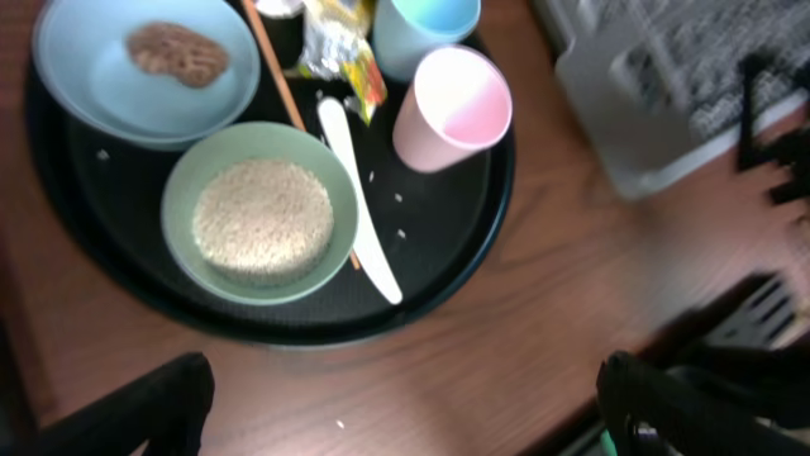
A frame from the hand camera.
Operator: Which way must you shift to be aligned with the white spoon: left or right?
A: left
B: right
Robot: A
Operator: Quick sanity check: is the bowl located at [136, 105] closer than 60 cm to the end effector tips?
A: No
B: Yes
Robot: B
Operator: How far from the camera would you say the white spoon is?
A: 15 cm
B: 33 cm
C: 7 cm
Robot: B
